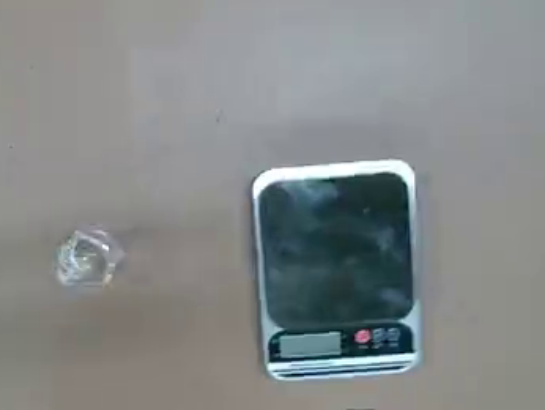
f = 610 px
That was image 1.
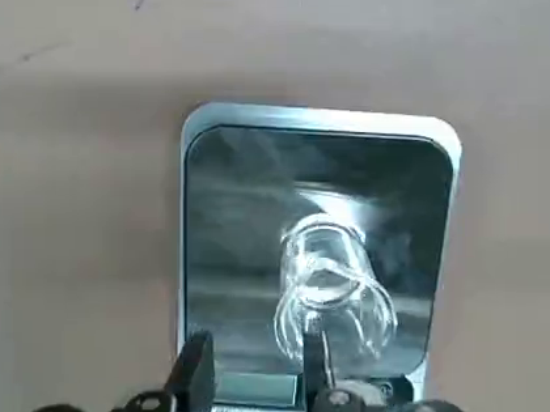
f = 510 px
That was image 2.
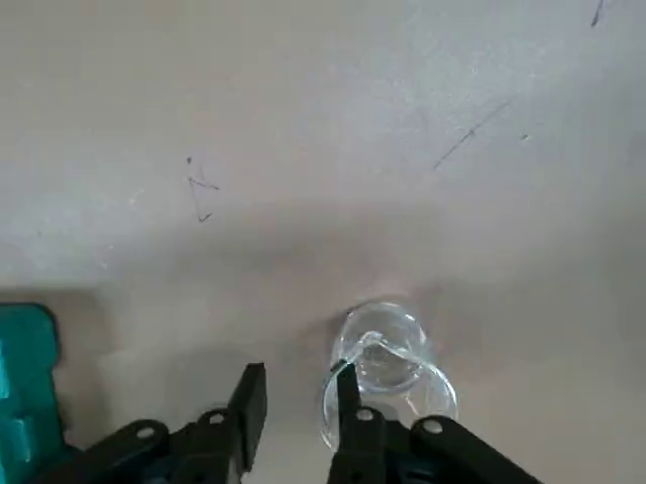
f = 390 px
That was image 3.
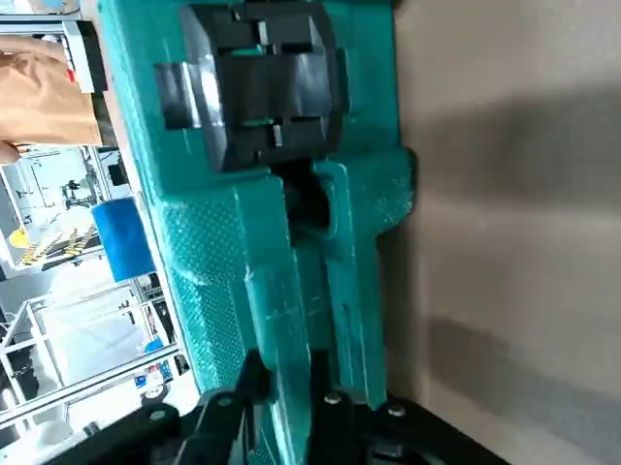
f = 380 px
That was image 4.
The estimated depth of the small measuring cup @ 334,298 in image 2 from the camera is 27.0 centimeters.
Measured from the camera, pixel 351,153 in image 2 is 25.9 centimeters away.
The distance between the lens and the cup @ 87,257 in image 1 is 57.4 centimeters.
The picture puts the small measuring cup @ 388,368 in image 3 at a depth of 19.8 centimeters.
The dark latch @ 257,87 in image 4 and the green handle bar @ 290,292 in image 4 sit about 6.6 centimeters from each other.
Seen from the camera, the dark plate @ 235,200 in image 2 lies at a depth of 26.7 centimeters.
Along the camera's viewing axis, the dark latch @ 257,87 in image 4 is 10.6 centimeters out.
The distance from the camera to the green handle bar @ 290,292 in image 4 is 12.9 centimeters.
